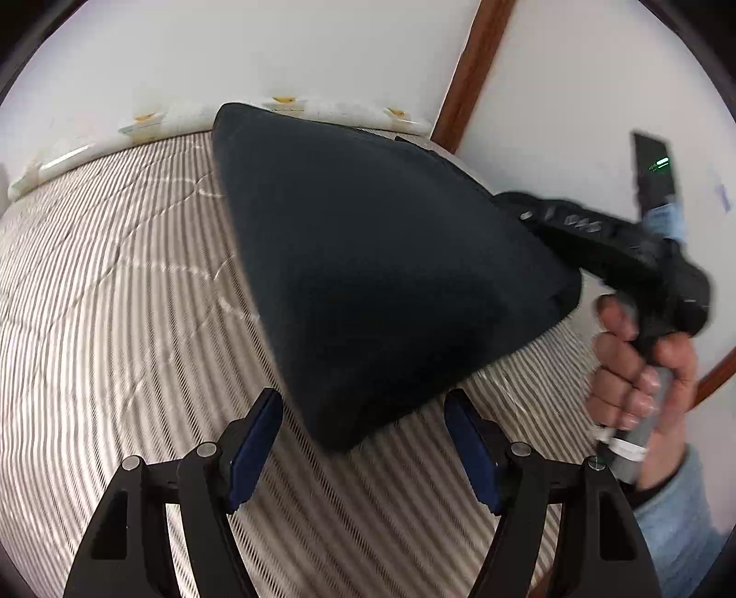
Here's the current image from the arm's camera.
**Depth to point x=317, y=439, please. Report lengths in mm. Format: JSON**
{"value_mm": 123}

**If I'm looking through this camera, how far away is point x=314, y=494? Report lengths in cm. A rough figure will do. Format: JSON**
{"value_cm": 11}

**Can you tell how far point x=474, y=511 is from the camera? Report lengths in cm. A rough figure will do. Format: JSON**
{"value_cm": 11}

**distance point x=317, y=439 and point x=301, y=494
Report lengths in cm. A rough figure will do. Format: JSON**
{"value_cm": 3}

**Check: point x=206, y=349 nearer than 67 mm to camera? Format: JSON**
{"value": false}

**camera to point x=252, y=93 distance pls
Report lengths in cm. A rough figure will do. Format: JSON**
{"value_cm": 35}

